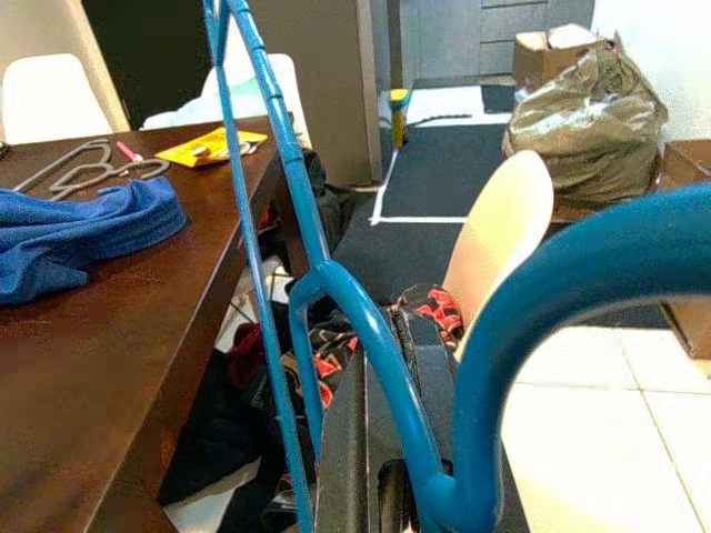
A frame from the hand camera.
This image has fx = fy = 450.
Work out how far the surface at <353, 492> is from the camera's viewpoint. Answer: 6.3 centimetres
Which is the more faraway one, the surface at <684, 171> or the surface at <39, 275>? Answer: The surface at <684, 171>
I want the one farther from the camera, the surface at <666, 463> or the surface at <263, 308>. Answer: The surface at <666, 463>
So how far is the surface at <520, 136> from the surface at <39, 275>? Answer: 153.4 centimetres
Where along the depth axis is the surface at <692, 398>, counting from the camera? Answer: 105.4 centimetres
